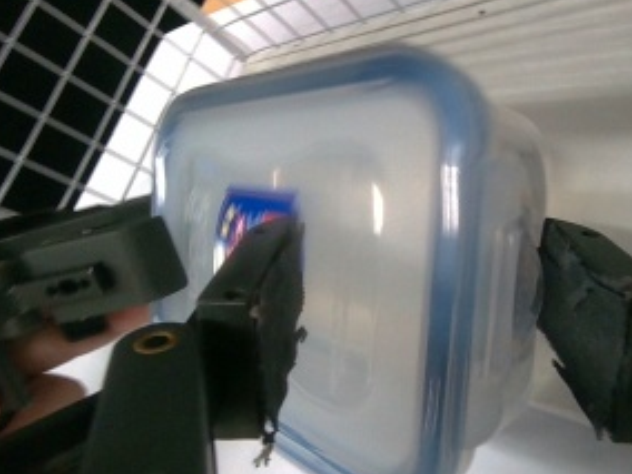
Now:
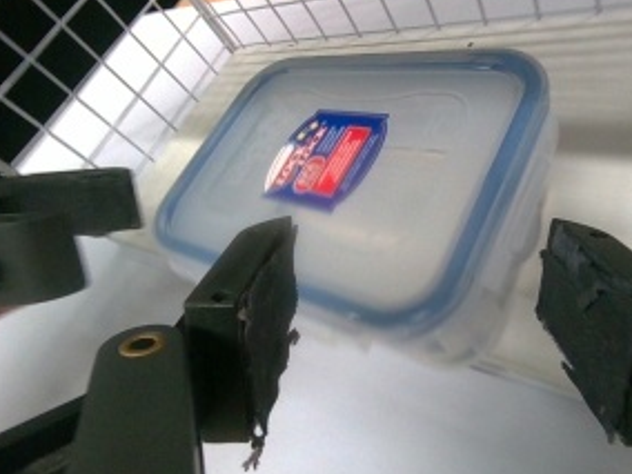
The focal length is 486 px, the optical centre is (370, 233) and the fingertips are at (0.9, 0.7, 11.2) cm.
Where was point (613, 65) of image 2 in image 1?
out of view
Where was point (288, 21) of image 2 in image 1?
[289, 18]
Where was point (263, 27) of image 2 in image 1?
[267, 30]
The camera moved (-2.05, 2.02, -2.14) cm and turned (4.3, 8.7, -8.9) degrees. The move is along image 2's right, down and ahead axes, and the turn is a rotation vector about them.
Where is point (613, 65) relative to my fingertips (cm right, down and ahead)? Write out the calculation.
Same point in image 1: out of view, so can't triangulate
Depth by eye ≈ 18.5 cm
Right of the camera = (x - centre x) × depth / focal length = (613 - 370) × 18.5 / 486 = 9.2 cm
Down from the camera = (y - centre y) × depth / focal length = (65 - 233) × 18.5 / 486 = -6.4 cm
Offset = (right, down, depth) - fingertips = (9.2, -6.4, 18.5) - (0.9, 0.7, 11.2) = (8.3, -7.1, 7.3) cm
Between the fingers? no
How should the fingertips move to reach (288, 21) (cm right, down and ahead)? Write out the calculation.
Same point in image 1: (289, 18)
Lens distortion: small
Corrected for the turn = (289, 18) rotated by (-4.3, -8.7, 8.9) degrees = (247, 39)
Parallax in x = 247 - 288 = -41 px
Pixels from centre = 247 - 370 = -123 px
Depth = (focal length × move right - pixels from centre × move ahead) / parallax = (486 × (-2.05) - (-123) × (-2.14)) / (-41) = (-996.3 - 263.22) / (-41) = -1259.52 / (-41) = 30.7 cm
Right of the camera ≈ -5.3 cm
Down from the camera ≈ -13.5 cm
Offset = (right, down, depth) - fingertips = (-5.3, -13.5, 30.7) - (0.9, 0.7, 11.2) = (-6.2, -14.2, 19.5) cm
Between the fingers? no
